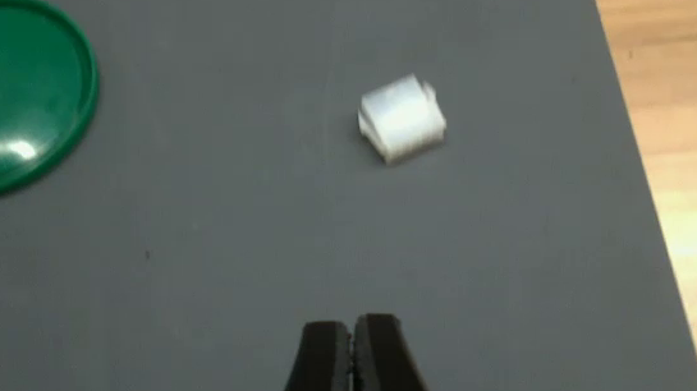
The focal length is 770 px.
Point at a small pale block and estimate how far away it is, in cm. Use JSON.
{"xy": [403, 122], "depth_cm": 29.0}
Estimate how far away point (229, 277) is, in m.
0.279
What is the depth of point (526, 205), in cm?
28.6
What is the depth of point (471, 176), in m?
0.292
